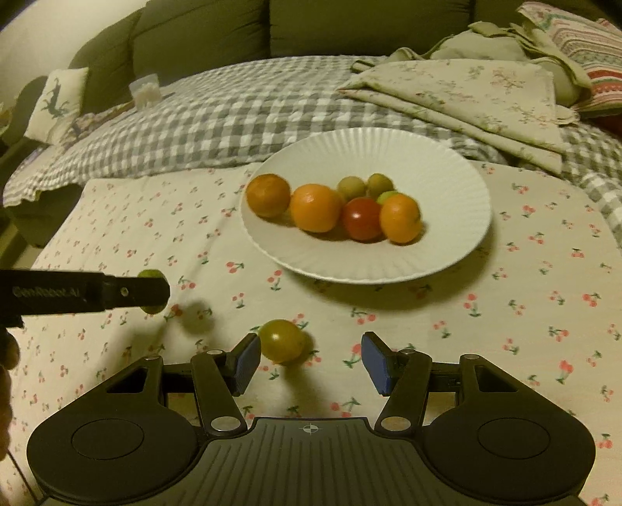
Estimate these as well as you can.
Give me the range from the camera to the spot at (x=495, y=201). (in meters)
0.242 meters, roughly.

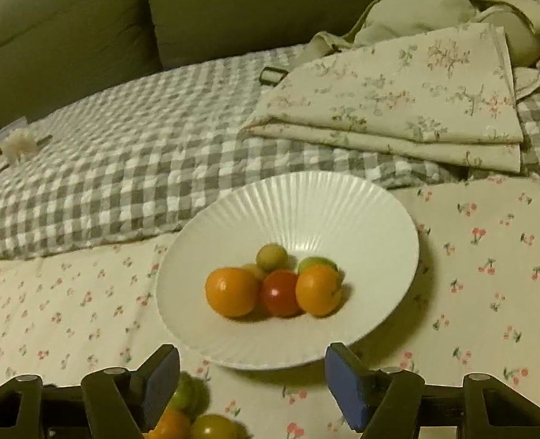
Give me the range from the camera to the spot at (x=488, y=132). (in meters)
0.353 meters, roughly.

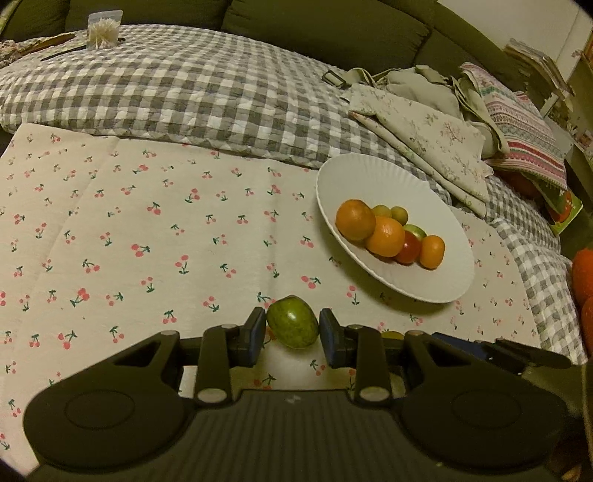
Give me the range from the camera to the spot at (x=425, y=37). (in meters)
0.602 meters, roughly.

